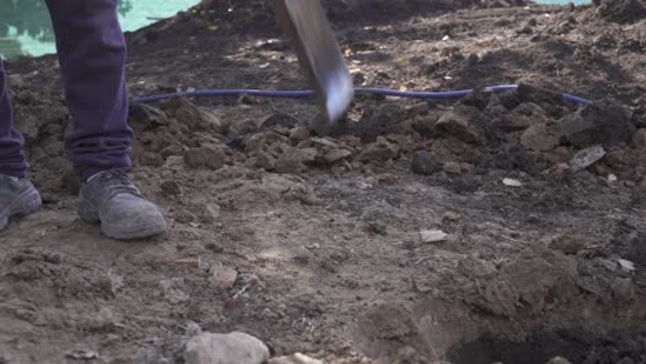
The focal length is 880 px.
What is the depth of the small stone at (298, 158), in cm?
346.5
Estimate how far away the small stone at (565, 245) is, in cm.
280.5
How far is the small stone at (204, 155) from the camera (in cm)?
340.6
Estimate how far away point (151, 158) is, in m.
3.420
